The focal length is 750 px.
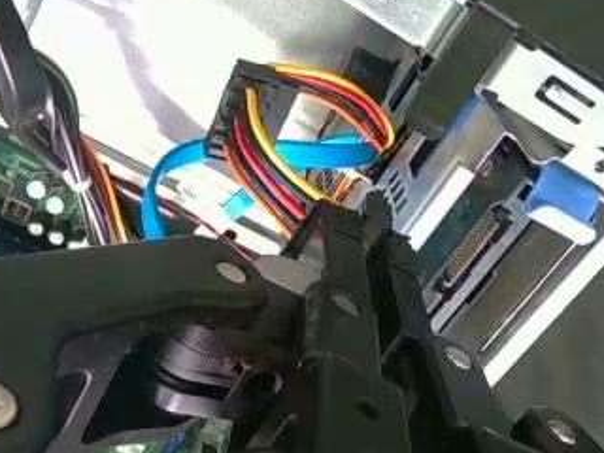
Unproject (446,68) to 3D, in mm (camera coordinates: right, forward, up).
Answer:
(28, 148, 30)

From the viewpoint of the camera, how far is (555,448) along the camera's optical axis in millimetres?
111

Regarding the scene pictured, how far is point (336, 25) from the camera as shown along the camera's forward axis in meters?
0.312

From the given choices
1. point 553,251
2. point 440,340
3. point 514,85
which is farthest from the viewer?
point 553,251

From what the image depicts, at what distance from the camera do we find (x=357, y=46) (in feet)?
0.989

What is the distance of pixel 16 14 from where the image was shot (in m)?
0.190

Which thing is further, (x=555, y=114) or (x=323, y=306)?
(x=555, y=114)

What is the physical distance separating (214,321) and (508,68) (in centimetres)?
8.1

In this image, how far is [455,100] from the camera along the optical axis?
0.150 metres

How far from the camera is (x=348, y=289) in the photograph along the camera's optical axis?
0.123 meters

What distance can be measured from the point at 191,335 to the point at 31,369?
0.106 ft

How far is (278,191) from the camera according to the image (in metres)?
0.164

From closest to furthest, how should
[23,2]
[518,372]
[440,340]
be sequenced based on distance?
1. [440,340]
2. [23,2]
3. [518,372]

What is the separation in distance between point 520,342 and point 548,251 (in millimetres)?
26

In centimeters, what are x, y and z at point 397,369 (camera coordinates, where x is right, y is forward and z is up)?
(1.7, 12.9, -2.5)

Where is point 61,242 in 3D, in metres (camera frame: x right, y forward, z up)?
(-0.105, 0.326, -0.007)

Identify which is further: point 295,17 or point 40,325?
point 295,17

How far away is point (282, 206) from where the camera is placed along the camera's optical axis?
0.163 meters

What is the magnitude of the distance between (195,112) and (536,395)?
0.183 meters

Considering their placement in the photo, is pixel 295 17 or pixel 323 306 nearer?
pixel 323 306

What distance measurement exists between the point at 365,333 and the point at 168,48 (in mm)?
231

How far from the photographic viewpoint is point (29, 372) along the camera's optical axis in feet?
0.243

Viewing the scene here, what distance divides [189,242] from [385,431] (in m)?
0.044
